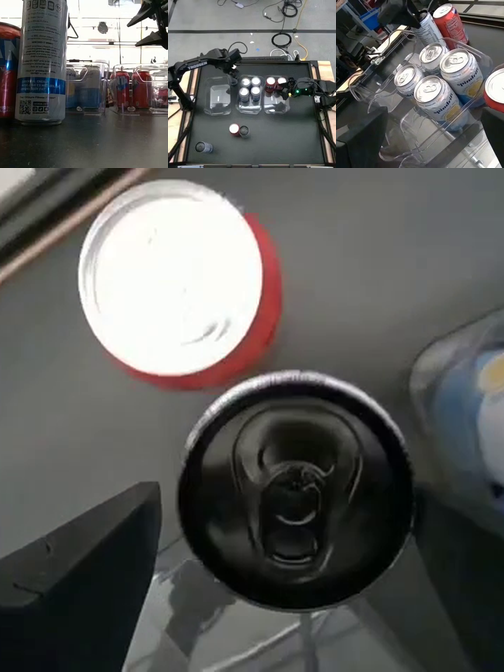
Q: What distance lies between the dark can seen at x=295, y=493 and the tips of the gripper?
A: 1.0 cm
